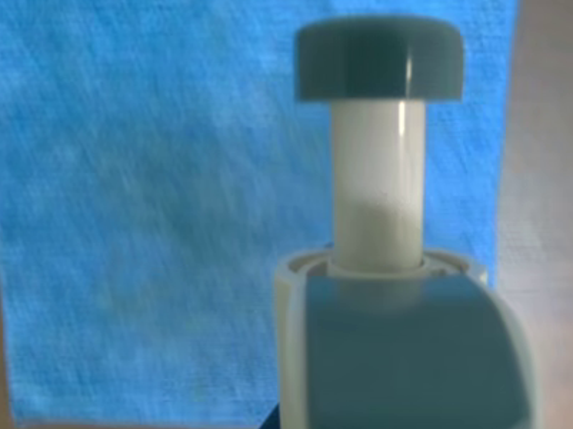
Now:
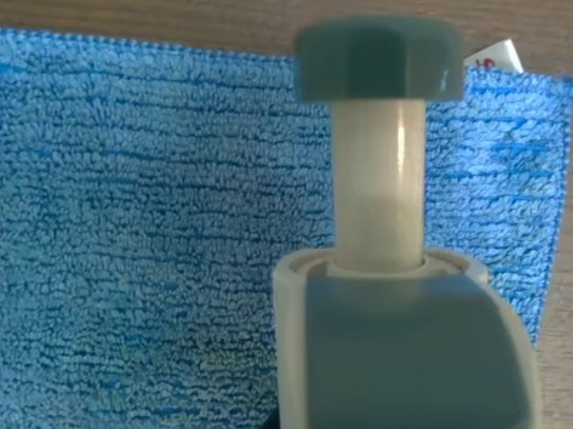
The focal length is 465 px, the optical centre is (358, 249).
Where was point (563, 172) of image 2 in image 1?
out of view
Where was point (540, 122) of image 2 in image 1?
out of view
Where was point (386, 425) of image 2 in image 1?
on the gripper
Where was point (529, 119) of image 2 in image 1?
out of view
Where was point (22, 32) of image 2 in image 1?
out of view
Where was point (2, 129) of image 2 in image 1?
out of view
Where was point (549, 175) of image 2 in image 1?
out of view
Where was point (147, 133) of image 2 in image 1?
out of view
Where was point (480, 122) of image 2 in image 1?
out of view
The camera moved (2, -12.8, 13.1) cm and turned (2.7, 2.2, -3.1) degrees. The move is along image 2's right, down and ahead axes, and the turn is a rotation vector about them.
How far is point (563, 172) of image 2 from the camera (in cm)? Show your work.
Same point in image 1: out of view, so can't triangulate
Estimated depth ≈ 13.6 cm
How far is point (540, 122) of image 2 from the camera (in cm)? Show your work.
Same point in image 1: out of view, so can't triangulate
Estimated depth ≈ 13.3 cm
